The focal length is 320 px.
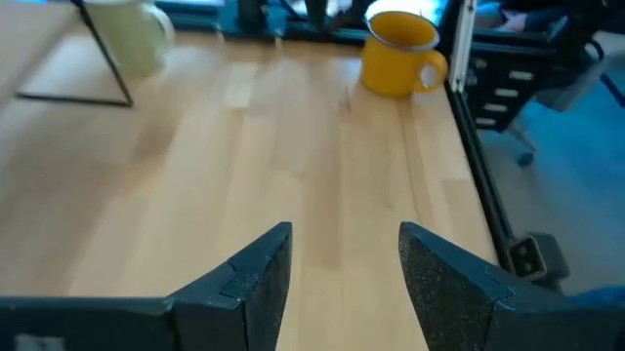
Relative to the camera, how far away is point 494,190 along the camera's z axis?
43.6 centimetres

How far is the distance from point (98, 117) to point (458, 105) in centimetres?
56.7

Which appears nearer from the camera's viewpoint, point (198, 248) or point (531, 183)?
point (198, 248)

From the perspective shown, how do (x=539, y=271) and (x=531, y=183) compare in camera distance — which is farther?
(x=531, y=183)

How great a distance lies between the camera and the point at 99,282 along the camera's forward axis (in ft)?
1.085

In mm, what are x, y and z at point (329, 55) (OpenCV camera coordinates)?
(27, -233, 592)

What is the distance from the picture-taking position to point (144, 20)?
17.83 inches

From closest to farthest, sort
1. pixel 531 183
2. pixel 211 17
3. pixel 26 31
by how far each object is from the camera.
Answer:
1. pixel 26 31
2. pixel 211 17
3. pixel 531 183

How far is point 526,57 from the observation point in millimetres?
610

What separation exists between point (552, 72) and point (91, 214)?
0.831 m

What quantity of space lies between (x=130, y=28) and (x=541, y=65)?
735 millimetres

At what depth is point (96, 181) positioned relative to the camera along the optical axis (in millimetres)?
399

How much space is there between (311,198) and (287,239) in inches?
12.47

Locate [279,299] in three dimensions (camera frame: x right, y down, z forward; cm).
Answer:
(-1.0, 3.3, 8.6)

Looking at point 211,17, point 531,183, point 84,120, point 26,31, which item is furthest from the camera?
point 531,183

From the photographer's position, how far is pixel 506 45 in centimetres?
61.9

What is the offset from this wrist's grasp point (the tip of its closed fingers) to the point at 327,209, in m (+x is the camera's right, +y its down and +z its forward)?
(0.006, 0.020, 0.293)

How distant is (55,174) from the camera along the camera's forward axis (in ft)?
1.315

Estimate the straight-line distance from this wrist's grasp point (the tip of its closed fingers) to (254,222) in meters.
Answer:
0.289

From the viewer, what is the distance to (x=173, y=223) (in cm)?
37.5

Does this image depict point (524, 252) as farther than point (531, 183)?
No

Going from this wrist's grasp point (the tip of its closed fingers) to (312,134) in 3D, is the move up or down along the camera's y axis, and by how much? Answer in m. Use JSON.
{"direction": "up", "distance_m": 0.086}

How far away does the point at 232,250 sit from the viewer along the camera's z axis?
36.2cm

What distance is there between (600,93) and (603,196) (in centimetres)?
92.2

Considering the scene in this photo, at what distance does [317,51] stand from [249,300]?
597 mm

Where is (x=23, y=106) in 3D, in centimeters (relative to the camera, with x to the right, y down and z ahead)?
(-42.9, -10.6, 46.1)

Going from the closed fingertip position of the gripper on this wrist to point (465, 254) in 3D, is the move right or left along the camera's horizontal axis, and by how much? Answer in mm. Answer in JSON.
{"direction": "right", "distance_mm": 28}
